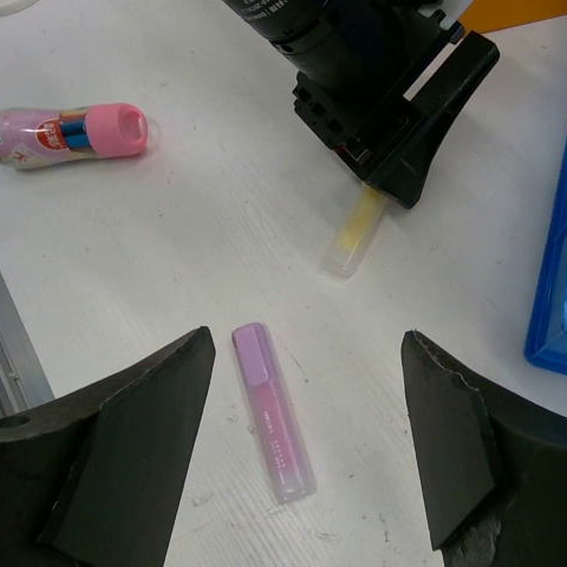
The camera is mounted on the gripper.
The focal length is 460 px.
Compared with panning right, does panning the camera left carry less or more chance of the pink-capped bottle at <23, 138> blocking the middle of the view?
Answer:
more
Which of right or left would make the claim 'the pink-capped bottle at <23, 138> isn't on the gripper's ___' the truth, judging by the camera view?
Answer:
right
